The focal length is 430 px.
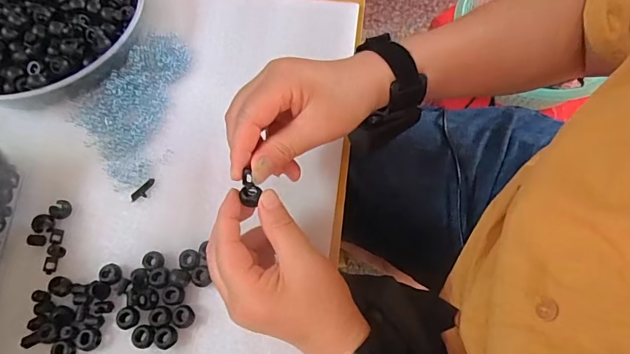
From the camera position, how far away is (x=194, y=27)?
1.522 feet

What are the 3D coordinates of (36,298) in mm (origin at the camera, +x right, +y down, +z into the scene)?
(-230, 100, 352)

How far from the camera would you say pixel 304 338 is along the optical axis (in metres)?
0.298

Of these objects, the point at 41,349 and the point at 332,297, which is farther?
the point at 41,349

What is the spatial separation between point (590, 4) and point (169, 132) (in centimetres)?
38.2

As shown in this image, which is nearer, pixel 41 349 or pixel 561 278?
pixel 561 278

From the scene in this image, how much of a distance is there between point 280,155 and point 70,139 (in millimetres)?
241

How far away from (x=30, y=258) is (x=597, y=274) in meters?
0.423

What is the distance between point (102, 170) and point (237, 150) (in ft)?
0.575

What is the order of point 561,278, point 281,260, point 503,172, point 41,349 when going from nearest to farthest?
point 561,278
point 281,260
point 41,349
point 503,172

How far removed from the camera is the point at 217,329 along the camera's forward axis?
0.350m

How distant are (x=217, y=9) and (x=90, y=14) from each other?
0.127 meters

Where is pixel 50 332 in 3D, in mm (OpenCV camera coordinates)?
(-214, 125, 345)

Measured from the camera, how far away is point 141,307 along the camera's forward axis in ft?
1.149

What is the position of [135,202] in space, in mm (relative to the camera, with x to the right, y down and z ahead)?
(-166, 23, 393)

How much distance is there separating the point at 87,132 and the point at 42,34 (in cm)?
10.3

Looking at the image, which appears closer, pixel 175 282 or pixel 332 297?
pixel 332 297

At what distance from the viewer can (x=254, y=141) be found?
30.5 centimetres

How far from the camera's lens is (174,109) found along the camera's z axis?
42.8 centimetres

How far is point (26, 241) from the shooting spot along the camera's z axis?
1.227 ft

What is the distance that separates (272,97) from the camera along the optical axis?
11.85 inches

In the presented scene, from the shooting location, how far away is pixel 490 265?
0.346 metres

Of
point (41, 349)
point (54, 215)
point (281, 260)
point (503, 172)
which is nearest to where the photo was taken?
point (281, 260)
